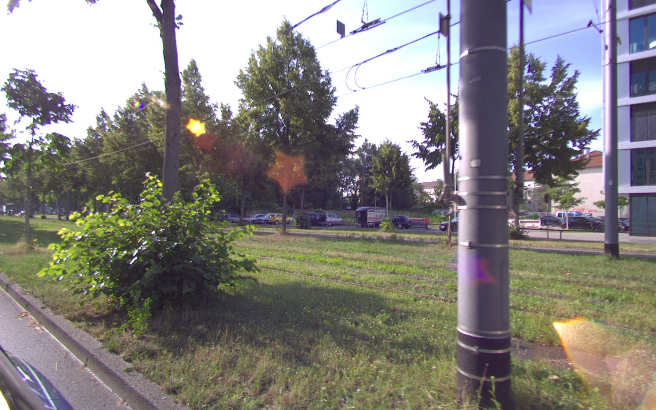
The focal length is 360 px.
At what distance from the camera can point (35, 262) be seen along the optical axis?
9325 millimetres

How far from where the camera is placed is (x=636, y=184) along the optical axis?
28.4 m

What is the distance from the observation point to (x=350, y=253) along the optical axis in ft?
43.2

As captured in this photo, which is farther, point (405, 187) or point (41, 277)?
point (405, 187)

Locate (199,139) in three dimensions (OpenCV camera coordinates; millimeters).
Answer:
(-10055, -4958, 28533)

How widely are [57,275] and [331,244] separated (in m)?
9.82

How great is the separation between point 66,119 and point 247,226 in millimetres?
10036

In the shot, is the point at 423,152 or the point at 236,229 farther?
the point at 423,152

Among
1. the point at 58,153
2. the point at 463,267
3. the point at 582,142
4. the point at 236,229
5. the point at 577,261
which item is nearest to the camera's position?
the point at 236,229

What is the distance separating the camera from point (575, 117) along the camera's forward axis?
65.6 ft

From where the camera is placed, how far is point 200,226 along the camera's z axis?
17.8ft

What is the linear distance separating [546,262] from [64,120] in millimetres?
15586

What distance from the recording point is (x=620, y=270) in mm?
8731

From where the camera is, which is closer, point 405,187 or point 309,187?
point 405,187

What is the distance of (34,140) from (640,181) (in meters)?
37.8

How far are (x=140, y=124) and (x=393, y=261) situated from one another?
3067cm

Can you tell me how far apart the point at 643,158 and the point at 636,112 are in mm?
3580

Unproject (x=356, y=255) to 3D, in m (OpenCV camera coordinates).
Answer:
(0.97, 1.68, 12.38)

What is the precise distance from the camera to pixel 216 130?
88.6 feet

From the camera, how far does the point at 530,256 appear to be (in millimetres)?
11282

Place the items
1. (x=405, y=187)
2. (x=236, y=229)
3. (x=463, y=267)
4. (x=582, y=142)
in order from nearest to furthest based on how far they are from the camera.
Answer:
(x=236, y=229)
(x=463, y=267)
(x=582, y=142)
(x=405, y=187)

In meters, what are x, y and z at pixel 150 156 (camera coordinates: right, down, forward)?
(-15.82, -4.17, 32.49)

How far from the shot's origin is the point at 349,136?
63.1 feet
